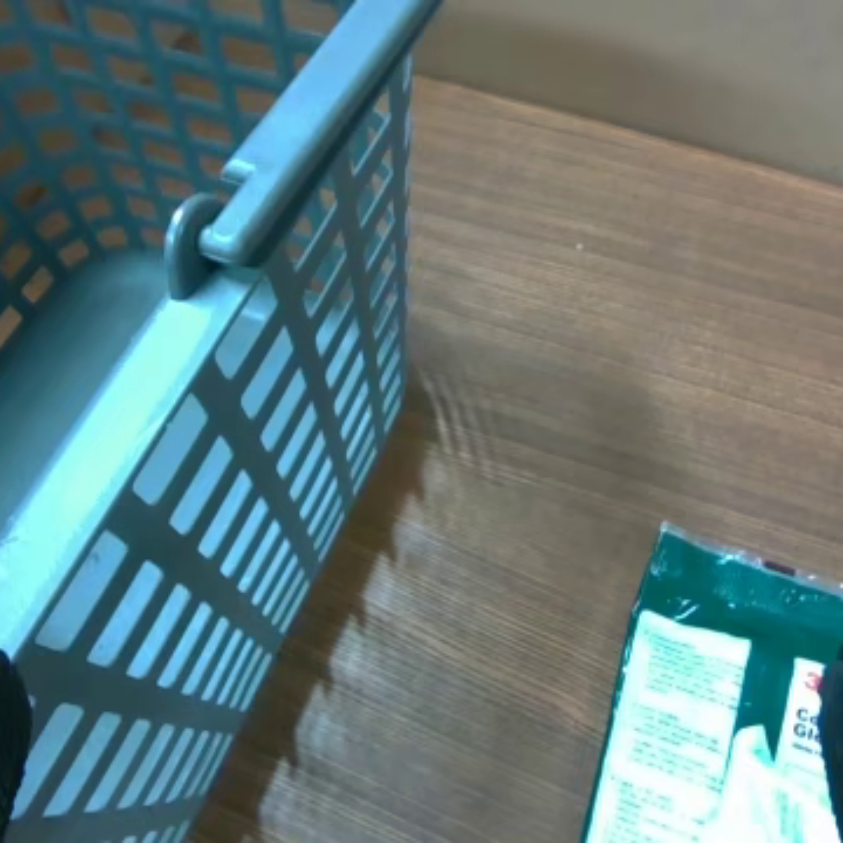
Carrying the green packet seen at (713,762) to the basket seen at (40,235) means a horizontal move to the left in the frame.
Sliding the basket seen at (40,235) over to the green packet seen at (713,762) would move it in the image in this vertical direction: down.
